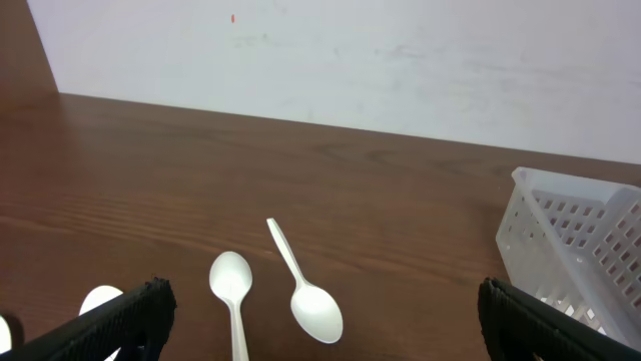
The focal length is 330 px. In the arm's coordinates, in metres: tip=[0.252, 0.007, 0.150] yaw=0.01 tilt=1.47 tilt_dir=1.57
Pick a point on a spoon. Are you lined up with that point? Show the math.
Spoon: pixel (314, 307)
Spot straight below the gripper: below the picture
Gap right in the picture ~ 0.011 m
Gap up in the picture ~ 0.110 m
Picture right, in the arm's axes = (cos(yaw), sin(yaw)) = (cos(0.01), sin(0.01)) = (1.000, 0.010)
Picture up, in the arm's axes = (-sin(yaw), cos(yaw)) = (-0.010, 1.000)
Move = gap right * picture right + gap up * picture up = 0.011 * (1.000, 0.010) + 0.110 * (-0.010, 1.000) = (0.010, 0.110) m
New position = tip + move = (0.252, 0.007) + (0.010, 0.110) = (0.262, 0.117) m
Distance to move = sqrt(0.010**2 + 0.110**2) = 0.110 m
Lined up (within 0.02 m)? 0.110 >= 0.02, so no
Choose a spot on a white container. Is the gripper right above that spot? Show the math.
White container: pixel (553, 236)
Spot straight below the gripper: below the picture
Gap right in the picture ~ 0.192 m
Gap up in the picture ~ 0.130 m
Picture right, in the arm's axes = (cos(yaw), sin(yaw)) = (cos(0.01), sin(0.01)) = (1.000, 0.010)
Picture up, in the arm's axes = (-sin(yaw), cos(yaw)) = (-0.010, 1.000)
Move = gap right * picture right + gap up * picture up = 0.192 * (1.000, 0.010) + 0.130 * (-0.010, 1.000) = (0.191, 0.132) m
New position = tip + move = (0.252, 0.007) + (0.191, 0.132) = (0.443, 0.139) m
Distance to move = sqrt(0.191**2 + 0.132**2) = 0.232 m
Lined up (within 0.02 m)? 0.232 >= 0.02, so no
